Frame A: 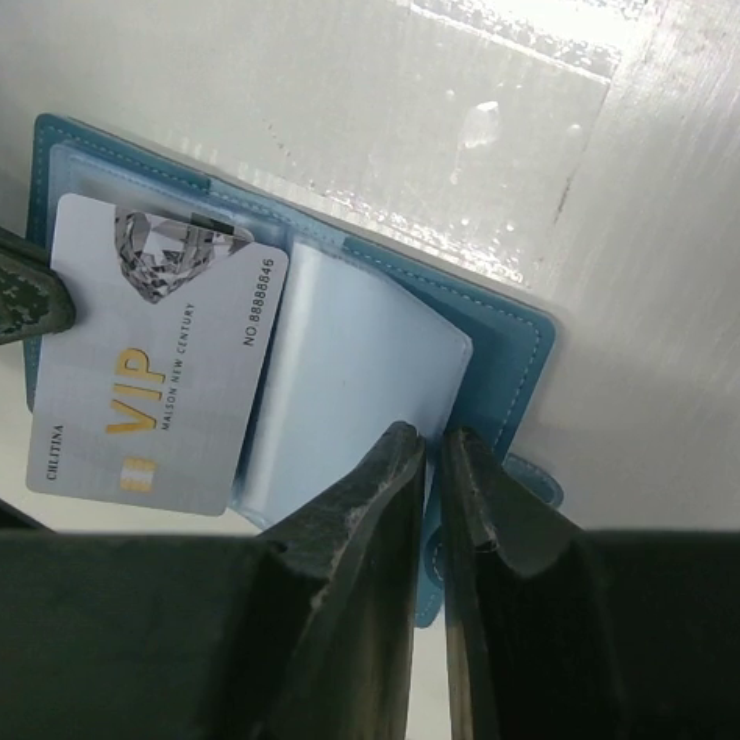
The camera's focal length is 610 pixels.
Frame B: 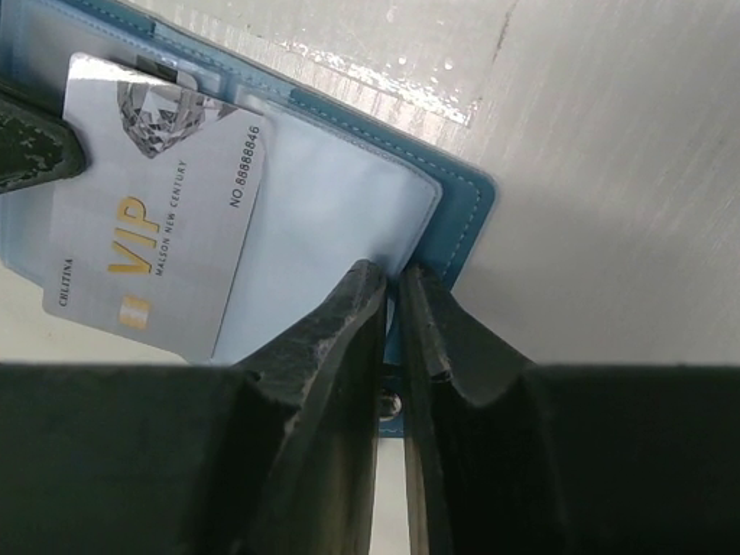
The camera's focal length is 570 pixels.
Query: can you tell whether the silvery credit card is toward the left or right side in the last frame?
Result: left
